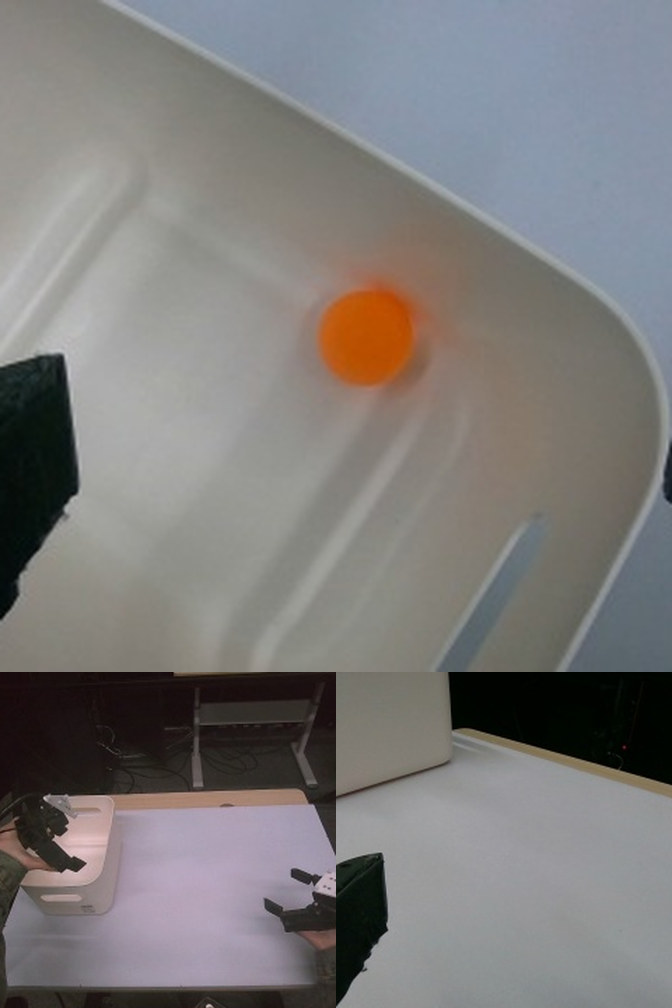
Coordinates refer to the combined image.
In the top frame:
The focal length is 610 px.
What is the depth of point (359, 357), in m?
0.254
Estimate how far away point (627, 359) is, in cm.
13.4
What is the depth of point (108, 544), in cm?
28.2
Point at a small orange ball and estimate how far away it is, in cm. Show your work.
Location: (368, 336)
Opposite edges: (366, 290), (366, 384)
Size in pixels = 384 − 290 = 94 px
Physical size ≈ 4.0 cm
Distance from the camera = focal length × physical size ÷ size in pixels = 610 × 4.0 ÷ 94 = 26.0 cm
